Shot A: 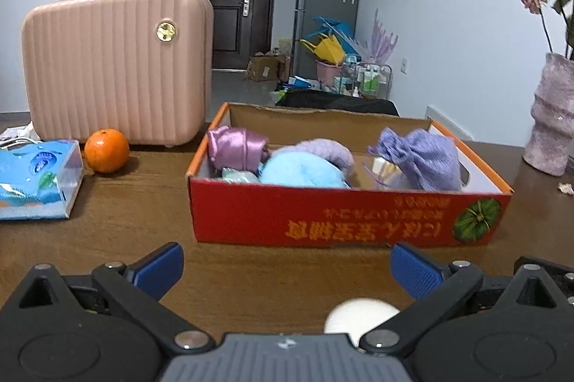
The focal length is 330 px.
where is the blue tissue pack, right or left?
Left.
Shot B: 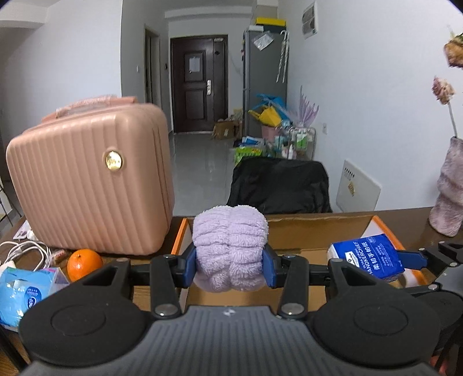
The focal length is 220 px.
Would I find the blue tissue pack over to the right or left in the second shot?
Right.
